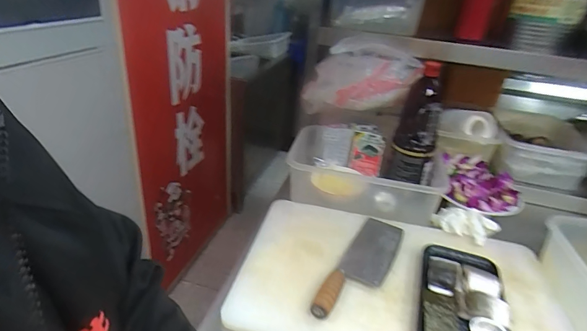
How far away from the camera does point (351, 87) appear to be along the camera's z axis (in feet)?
2.82

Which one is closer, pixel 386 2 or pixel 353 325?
pixel 353 325

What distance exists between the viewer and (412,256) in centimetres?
71.3

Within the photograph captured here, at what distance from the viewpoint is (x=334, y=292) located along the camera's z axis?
59.1cm

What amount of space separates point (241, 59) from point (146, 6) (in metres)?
0.91

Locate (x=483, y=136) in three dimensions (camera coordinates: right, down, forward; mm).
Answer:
(464, -72, 920)

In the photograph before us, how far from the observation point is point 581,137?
42.33 inches

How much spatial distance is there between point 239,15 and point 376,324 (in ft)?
8.44

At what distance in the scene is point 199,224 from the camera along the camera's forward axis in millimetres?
2015

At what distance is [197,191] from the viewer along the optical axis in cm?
202.8

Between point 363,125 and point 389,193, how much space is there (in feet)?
0.61

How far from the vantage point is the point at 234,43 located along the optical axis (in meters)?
2.54

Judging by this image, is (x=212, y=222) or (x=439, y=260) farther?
(x=212, y=222)

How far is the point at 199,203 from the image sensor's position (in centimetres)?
202.7

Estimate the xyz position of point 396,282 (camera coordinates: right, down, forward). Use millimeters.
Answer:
(180, 204, 660)

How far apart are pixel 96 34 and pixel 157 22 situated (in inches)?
11.74

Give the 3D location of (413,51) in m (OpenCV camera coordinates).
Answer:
(0.269, -0.255, 0.848)

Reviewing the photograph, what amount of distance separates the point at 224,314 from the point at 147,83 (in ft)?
3.39

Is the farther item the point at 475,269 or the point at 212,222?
the point at 212,222

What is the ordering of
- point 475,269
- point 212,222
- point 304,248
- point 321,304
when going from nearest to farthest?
point 321,304
point 475,269
point 304,248
point 212,222

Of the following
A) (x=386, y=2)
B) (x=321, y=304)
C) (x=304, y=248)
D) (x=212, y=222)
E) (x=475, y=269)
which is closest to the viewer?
(x=321, y=304)

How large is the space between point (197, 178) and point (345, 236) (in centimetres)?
139.1

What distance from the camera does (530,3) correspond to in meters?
0.76
